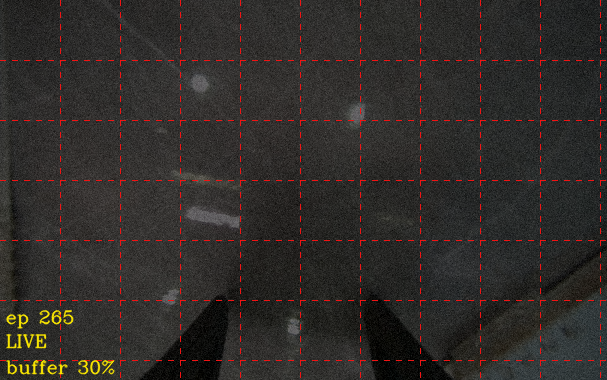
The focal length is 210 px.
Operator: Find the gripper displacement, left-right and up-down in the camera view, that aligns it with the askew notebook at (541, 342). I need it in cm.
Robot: right 9.9 cm / down 0.4 cm
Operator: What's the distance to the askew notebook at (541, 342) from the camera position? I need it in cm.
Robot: approx. 8.7 cm
